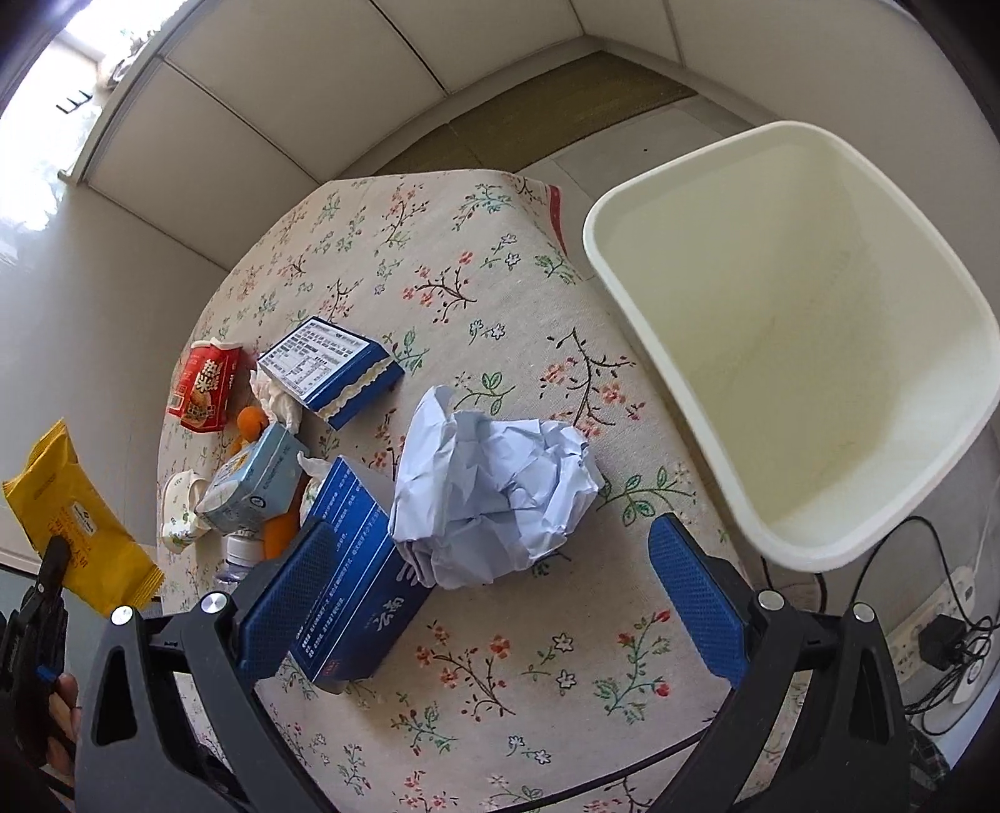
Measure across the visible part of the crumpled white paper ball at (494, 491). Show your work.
Actual size ≈ 6.7 cm
Edge pixels: (466, 587), (515, 421)
Apparent size = √((515 − 466)² + (587 − 421)²) = 173 px
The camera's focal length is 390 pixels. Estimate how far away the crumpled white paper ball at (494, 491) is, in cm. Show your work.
Distance from the camera = focal length × actual size / apparent size = 390 × 6.7 / 173 = 15.1 cm
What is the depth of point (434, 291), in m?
0.233
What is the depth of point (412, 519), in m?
0.118
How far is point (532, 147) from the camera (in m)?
0.624
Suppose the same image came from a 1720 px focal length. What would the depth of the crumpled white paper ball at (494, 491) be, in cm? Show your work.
Distance from the camera = focal length × actual size / apparent size = 1720 × 6.7 / 173 = 66.6 cm
